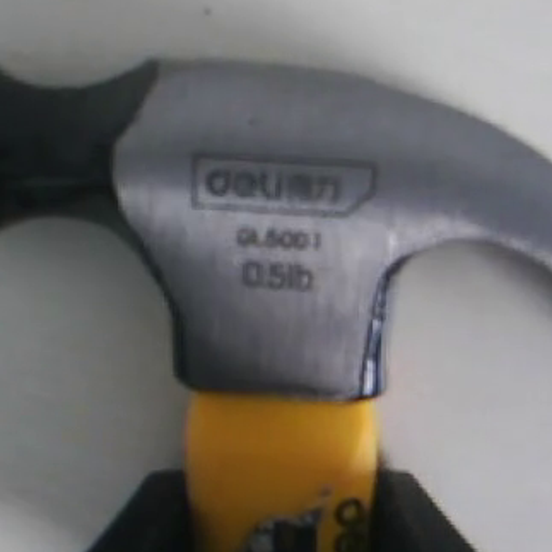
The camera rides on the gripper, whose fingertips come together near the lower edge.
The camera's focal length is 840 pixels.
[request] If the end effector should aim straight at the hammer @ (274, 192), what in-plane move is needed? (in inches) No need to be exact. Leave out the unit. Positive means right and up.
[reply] [0, 2]
